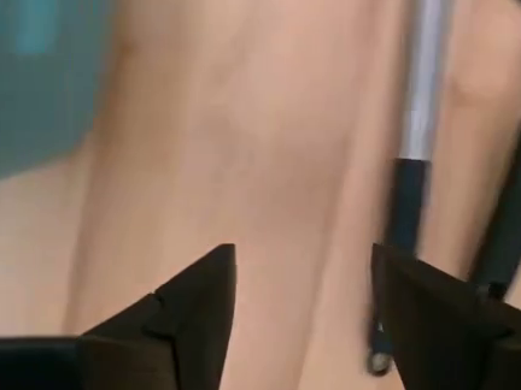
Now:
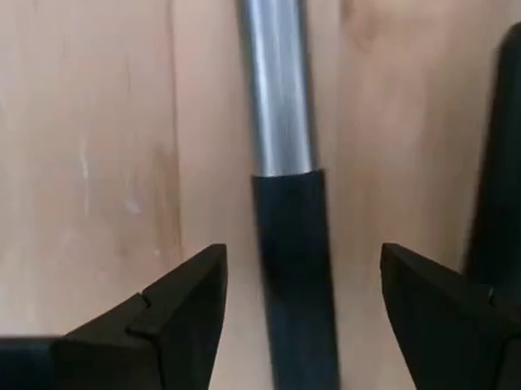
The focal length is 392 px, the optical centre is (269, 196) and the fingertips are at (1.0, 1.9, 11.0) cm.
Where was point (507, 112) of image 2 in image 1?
out of view
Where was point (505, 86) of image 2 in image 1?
out of view
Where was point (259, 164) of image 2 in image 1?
[400, 151]
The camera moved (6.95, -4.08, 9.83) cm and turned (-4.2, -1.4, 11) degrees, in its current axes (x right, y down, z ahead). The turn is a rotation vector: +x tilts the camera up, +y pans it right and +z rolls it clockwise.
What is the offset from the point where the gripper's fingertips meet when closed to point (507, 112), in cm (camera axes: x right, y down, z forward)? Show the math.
In image 1: out of view, so can't triangulate
Estimated depth ≈ 9.2 cm
Right of the camera = (x − centre x) × depth ÷ focal length = (507 − 269) × 9.2 ÷ 392 = 5.6 cm
Down from the camera = (y − centre y) × depth ÷ focal length = (112 − 196) × 9.2 ÷ 392 = -2.0 cm
From the fingertips = (right, down, depth) − fingertips = (5.6, -2.0, 9.2) − (1.0, 1.9, 11.0) = (4.6, -3.9, -1.8) cm
Would closing now pinch that exact spot? no
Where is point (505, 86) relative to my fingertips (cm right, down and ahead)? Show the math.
In image 1: out of view, so can't triangulate
Estimated depth ≈ 9.2 cm
Right of the camera = (x − centre x) × depth ÷ focal length = (505 − 269) × 9.2 ÷ 392 = 5.5 cm
Down from the camera = (y − centre y) × depth ÷ focal length = (86 − 196) × 9.2 ÷ 392 = -2.6 cm
From the fingertips = (right, down, depth) − fingertips = (5.5, -2.6, 9.2) − (1.0, 1.9, 11.0) = (4.5, -4.5, -1.8) cm
Would closing now pinch that exact spot? no
